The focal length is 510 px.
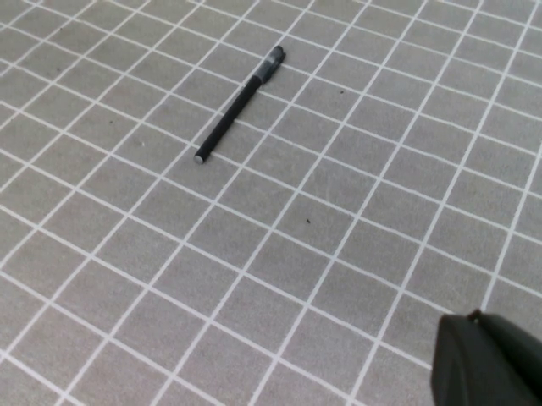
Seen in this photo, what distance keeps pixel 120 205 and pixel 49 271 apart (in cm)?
5.9

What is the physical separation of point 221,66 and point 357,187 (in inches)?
6.27

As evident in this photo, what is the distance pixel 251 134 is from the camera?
371mm

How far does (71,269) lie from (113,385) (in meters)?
0.08

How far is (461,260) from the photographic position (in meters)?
0.31

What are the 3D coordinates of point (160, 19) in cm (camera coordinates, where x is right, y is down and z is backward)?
(-9.5, -17.0, -45.1)

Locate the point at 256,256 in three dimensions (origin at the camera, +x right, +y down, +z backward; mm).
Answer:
(-8, 26, -312)

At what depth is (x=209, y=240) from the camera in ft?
1.04

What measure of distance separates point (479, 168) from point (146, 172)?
22.7 centimetres

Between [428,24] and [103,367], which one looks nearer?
[103,367]

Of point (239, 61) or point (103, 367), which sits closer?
point (103, 367)

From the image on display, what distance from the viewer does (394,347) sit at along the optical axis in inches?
10.97

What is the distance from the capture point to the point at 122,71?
41.2 cm

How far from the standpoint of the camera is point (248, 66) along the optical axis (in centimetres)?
41.5

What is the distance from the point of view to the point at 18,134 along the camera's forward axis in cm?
37.0

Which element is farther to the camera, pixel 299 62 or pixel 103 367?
pixel 299 62

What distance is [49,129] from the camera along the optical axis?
0.37 meters

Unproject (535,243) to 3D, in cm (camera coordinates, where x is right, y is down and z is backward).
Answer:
(16.3, 1.8, -31.6)

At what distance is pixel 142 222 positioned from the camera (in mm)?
326

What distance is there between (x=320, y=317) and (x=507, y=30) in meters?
0.31

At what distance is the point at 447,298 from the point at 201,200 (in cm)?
16.3
